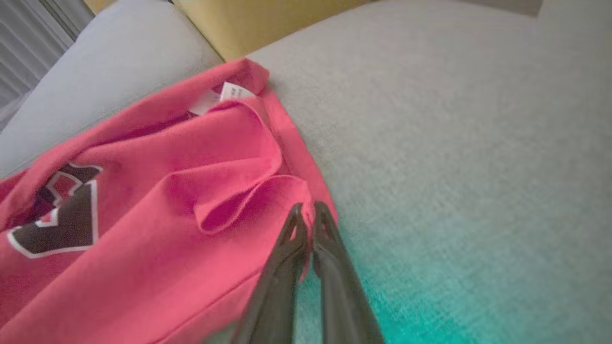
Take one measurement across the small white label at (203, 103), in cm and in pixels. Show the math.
True span ≈ 2.2 cm
Edge pixels: (193, 113), (216, 92)
Span in pixels = sqrt((216 - 193)^2 + (113 - 92)^2) = 31 px
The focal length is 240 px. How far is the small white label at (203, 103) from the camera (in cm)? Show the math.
Distance = focal length * true span / span in pixels = 240 * 2.2 / 31 = 17.0 cm
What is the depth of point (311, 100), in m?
0.19
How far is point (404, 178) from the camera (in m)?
0.13
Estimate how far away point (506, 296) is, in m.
0.09
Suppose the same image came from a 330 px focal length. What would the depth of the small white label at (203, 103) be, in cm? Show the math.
Distance = focal length * true span / span in pixels = 330 * 2.2 / 31 = 23.4 cm
